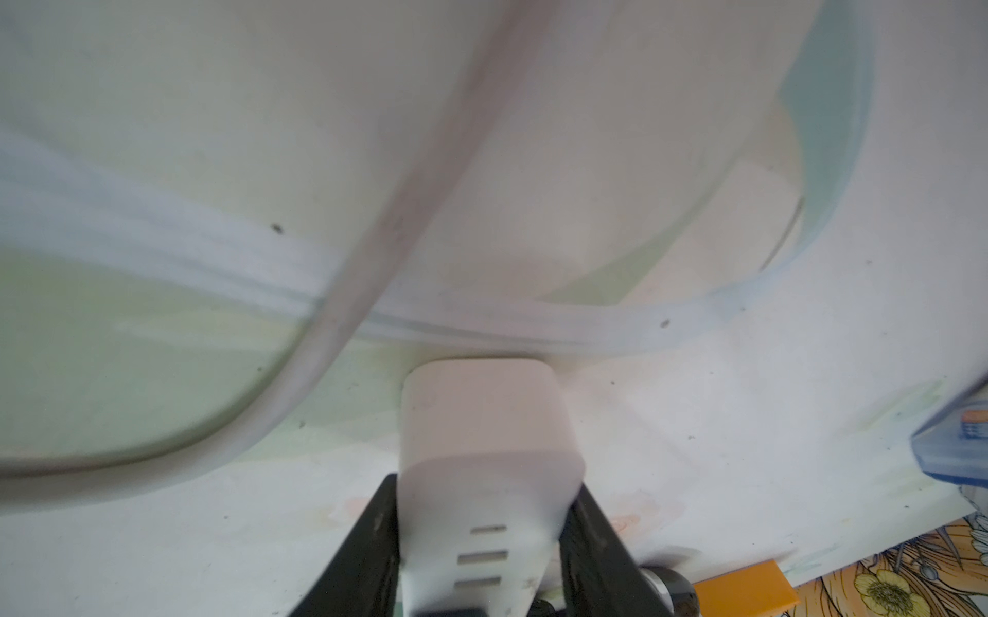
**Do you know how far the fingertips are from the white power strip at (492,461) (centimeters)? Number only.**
3.3

